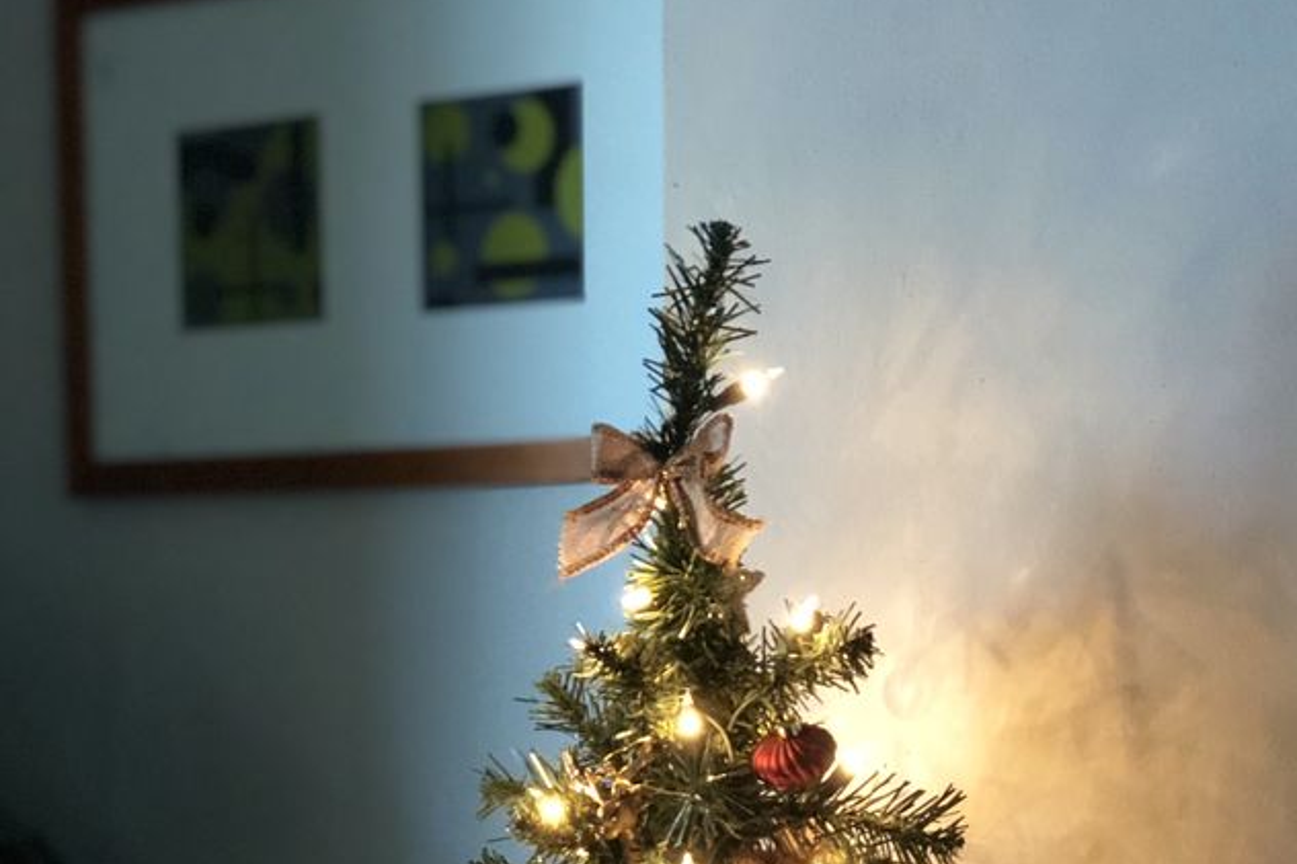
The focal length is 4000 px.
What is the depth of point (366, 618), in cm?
269.0
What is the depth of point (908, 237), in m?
1.85
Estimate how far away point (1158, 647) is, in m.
1.78
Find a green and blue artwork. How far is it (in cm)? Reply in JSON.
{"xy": [503, 198], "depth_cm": 255.3}
